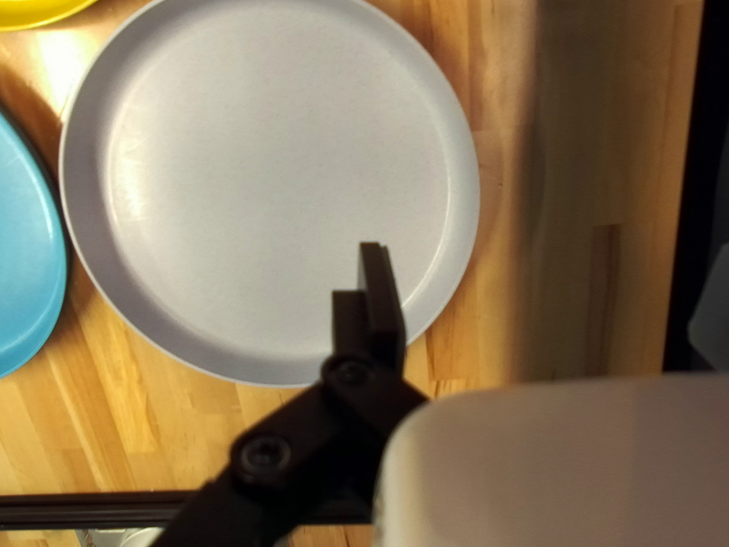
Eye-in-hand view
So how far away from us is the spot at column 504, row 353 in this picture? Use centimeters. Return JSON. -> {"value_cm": 39.2}
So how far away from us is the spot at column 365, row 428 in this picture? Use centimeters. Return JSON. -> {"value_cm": 9.5}
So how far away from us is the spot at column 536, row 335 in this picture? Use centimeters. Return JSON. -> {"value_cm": 38.5}
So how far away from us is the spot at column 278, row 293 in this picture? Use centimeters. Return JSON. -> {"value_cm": 37.3}
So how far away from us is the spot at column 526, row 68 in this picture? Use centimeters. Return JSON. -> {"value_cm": 31.6}
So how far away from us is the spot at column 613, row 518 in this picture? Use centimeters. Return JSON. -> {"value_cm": 6.4}
